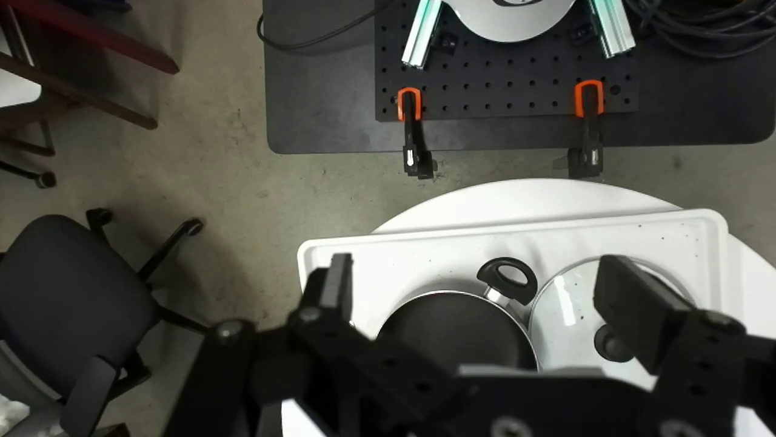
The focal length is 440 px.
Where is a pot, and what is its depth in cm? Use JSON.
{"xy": [458, 330], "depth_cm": 76.3}
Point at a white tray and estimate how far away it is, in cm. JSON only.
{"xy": [419, 258], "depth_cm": 76.2}
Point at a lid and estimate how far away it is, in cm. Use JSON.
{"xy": [564, 334], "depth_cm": 72.1}
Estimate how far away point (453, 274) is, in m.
0.752
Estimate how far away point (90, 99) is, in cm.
160.5
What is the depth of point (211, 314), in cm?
195.4
